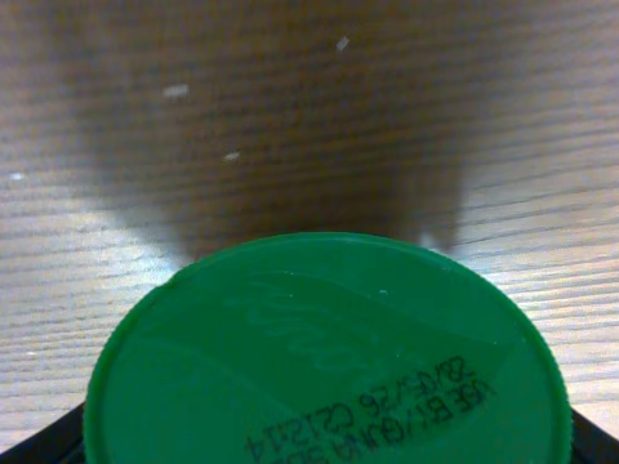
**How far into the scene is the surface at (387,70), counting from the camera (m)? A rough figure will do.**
Roughly 0.08 m

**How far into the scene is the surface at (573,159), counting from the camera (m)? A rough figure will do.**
Roughly 0.09 m

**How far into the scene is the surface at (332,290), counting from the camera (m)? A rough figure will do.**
Roughly 0.07 m

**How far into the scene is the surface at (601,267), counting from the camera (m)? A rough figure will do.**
Roughly 0.11 m

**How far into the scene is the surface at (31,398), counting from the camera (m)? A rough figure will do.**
Roughly 0.14 m

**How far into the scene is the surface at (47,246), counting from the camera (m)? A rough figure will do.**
Roughly 0.11 m

